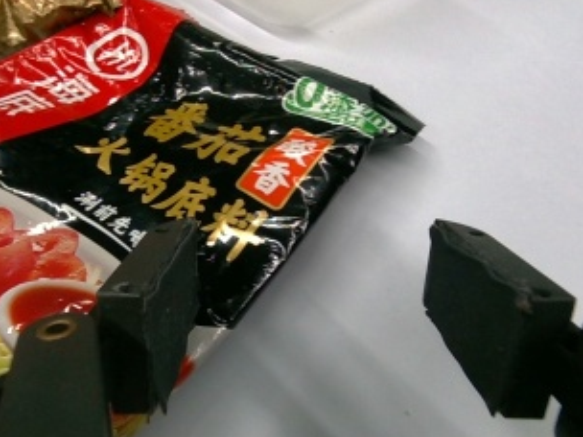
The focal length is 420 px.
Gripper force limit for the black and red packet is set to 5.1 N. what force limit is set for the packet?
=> The force limit for the packet is 5.1 N.
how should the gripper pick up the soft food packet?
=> Grip it gently by an edge or a bunched part of the film so the packaging doesn't get punctured or squeezed too hard.
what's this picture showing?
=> A glossy black and red food packet with gold Chinese lettering lies on a white surface, with two black gripper fingers in the foreground.
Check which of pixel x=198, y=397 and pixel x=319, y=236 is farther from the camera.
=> pixel x=319, y=236
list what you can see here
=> A black and red food packet, part of a shiny gold wrapper, part of a pale translucent item at the top, a white surface and black gripper fingers.
